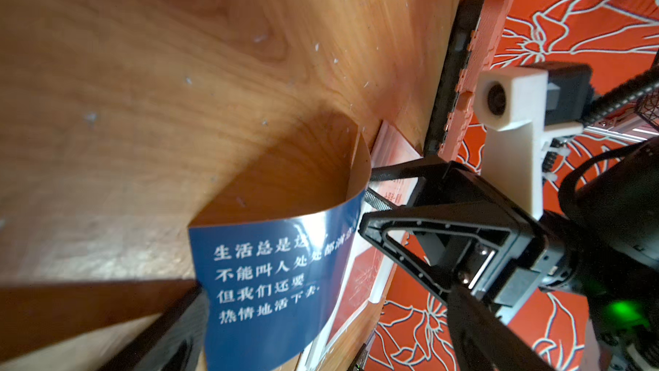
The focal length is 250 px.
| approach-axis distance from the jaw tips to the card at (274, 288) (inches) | 0.3 |
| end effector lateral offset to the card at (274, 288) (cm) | 2.2 left |
